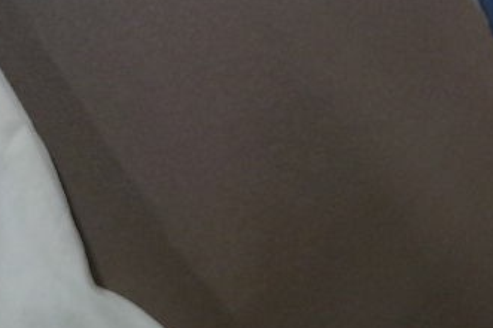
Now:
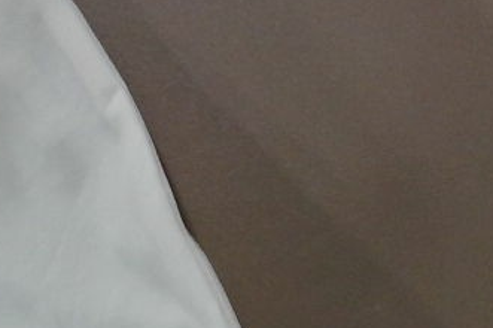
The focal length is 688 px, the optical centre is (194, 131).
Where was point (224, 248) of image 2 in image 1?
[140, 305]
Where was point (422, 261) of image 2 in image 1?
[367, 317]
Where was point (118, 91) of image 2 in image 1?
[20, 126]
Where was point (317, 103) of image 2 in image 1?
[247, 135]
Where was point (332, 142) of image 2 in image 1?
[264, 180]
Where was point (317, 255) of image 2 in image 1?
[248, 312]
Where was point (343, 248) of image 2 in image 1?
[277, 303]
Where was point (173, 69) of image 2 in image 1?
[83, 97]
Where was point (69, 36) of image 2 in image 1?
out of view
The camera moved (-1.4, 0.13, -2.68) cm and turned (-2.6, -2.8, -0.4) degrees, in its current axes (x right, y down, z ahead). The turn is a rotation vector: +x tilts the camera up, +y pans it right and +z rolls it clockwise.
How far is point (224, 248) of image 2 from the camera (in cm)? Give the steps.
In image 1: (140, 305)
Lens distortion: small
With the camera's turn undone = (140, 305) rotated by (2.6, 2.8, 0.4) degrees = (173, 271)
Parallax in x = 173 - 224 = -51 px
Pixels from centre = 173 - 194 = -21 px
Depth = (focal length * move right - pixels from centre * move ahead) / parallax = (688 * (-1.4) - (-21) * (-2.68)) / (-51) = (-963.2 - 56.28) / (-51) = -1019.48 / (-51) = 20.0 cm
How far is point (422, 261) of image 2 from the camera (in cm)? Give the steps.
In image 1: (367, 317)
Lens distortion: small
With the camera's turn undone = (367, 317) rotated by (2.6, 2.8, 0.4) degrees = (400, 287)
Parallax in y = 287 - 261 = 26 px
Pixels from centre = 287 - 131 = 156 px
Depth = (focal length * move down - pixels from centre * move ahead) / parallax = (688 * 0.13 - 156 * (-2.68)) / 26 = (89.44 - (-418.08)) / 26 = 507.52 / 26 = 19.5 cm
